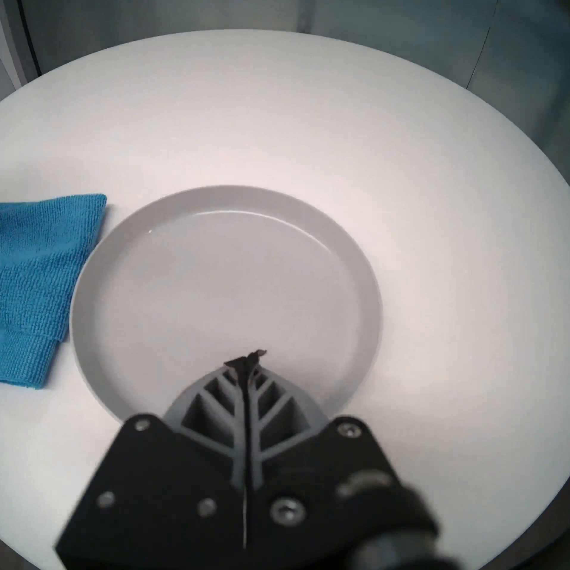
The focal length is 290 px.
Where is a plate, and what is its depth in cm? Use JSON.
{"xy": [226, 286], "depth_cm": 19.8}
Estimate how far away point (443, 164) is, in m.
0.294
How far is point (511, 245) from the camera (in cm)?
23.0
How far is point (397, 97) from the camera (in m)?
0.392
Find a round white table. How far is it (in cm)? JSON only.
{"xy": [237, 122], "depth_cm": 32.0}
